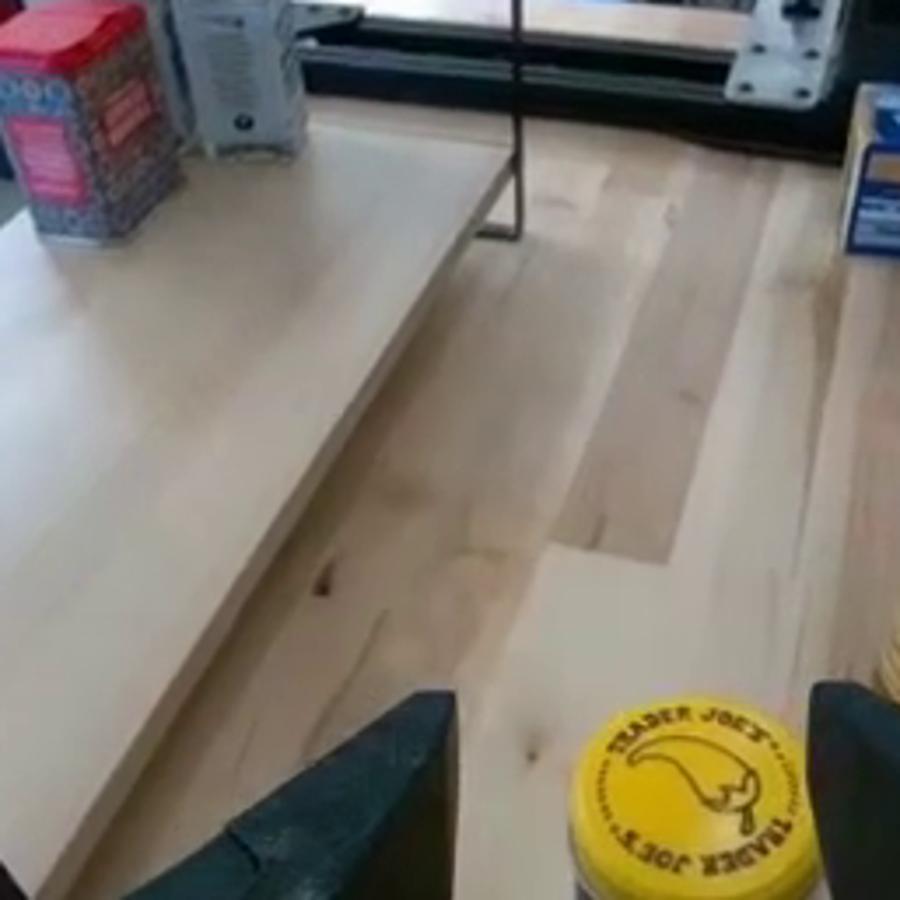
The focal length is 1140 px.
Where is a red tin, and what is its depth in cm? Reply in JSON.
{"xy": [68, 110], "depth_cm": 43.3}
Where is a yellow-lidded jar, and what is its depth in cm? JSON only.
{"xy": [688, 842], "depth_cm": 20.4}
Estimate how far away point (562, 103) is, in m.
0.660
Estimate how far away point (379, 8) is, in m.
0.759
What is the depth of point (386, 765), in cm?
8.5
